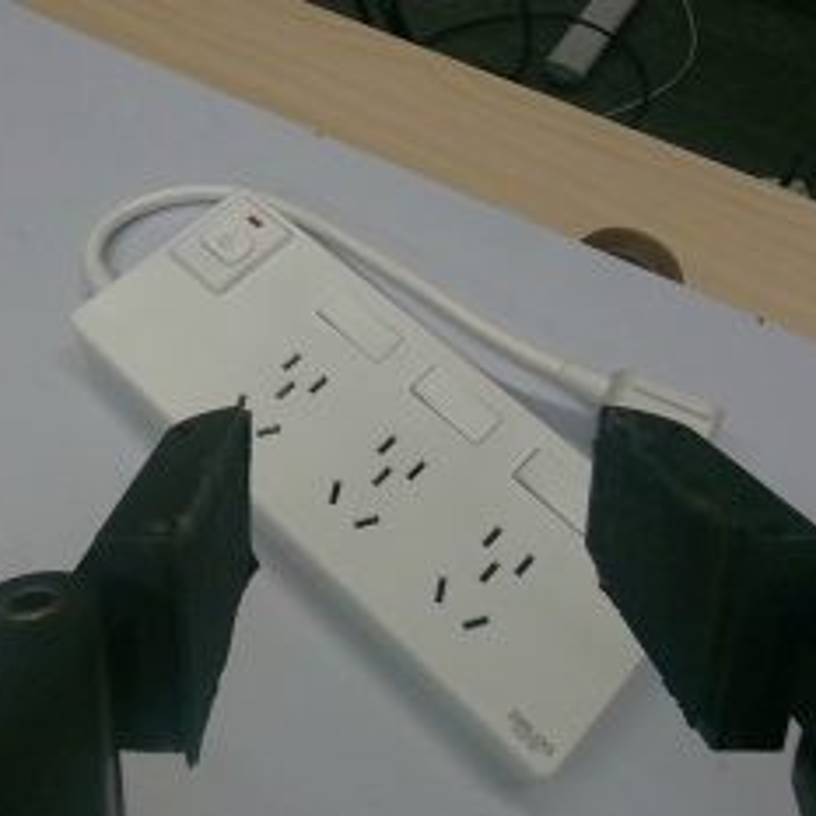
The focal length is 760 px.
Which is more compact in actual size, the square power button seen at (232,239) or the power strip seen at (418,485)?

The square power button.

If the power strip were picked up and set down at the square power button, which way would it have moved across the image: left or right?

Left.

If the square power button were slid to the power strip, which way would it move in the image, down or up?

Down.

